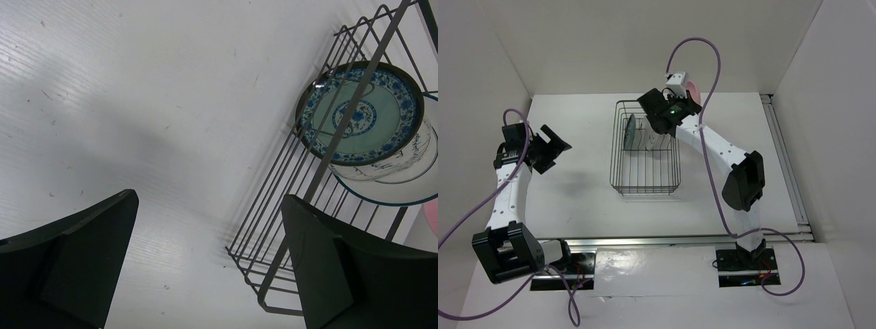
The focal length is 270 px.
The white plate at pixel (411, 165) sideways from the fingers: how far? right: 25.6 cm
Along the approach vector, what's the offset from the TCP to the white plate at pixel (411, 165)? 14.4 cm
